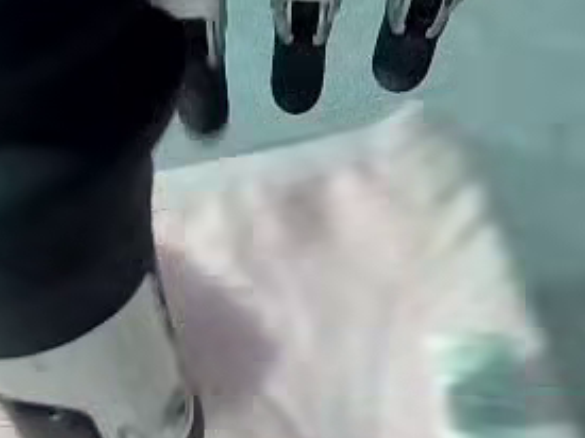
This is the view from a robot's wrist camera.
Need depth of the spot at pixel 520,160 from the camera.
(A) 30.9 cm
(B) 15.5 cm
(A)
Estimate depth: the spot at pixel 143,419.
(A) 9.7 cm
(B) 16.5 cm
(A)
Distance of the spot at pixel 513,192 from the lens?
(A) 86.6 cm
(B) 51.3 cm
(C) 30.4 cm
(C)
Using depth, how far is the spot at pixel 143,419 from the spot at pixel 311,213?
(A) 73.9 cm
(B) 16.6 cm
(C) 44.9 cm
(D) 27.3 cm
(B)
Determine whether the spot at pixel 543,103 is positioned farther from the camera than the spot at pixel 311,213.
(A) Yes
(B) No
(A)
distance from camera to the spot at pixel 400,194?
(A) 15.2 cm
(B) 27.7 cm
(B)
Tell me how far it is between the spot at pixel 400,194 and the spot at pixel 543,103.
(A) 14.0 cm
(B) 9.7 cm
(B)
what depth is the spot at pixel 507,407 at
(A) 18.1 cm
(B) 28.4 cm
(B)
